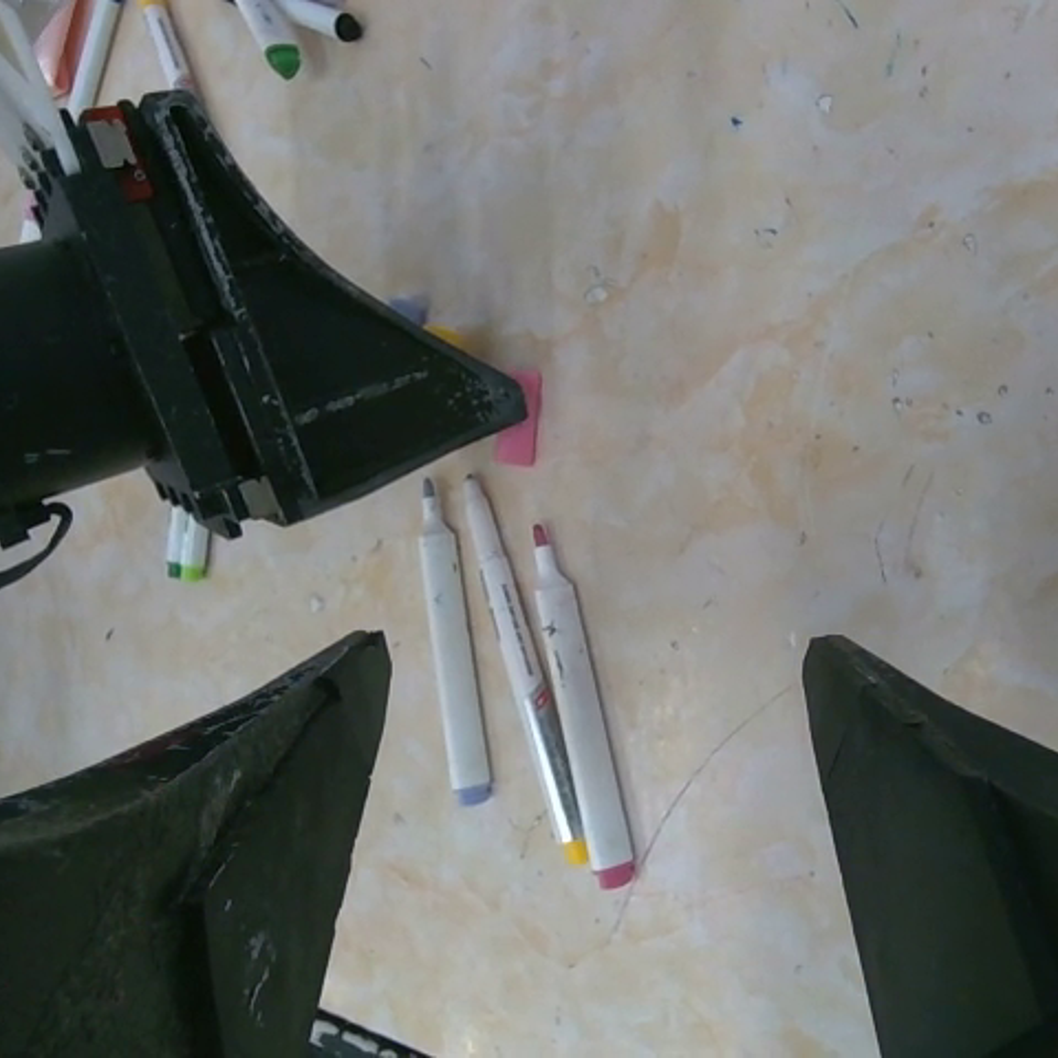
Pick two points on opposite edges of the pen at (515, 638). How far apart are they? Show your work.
Real span ≈ 12.9 cm
Endpoints: (467, 477), (584, 863)
Span in pixels = √((584 - 467)² + (863 - 477)²) = 403 px
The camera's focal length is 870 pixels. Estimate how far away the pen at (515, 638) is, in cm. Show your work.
Depth = focal length · real span / span in pixels = 870 · 12.9 / 403 = 27.8 cm
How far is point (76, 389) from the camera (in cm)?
18.8
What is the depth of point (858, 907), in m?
0.121
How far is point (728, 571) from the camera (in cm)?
24.5
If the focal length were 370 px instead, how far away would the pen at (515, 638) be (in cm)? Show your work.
Depth = focal length · real span / span in pixels = 370 · 12.9 / 403 = 11.8 cm
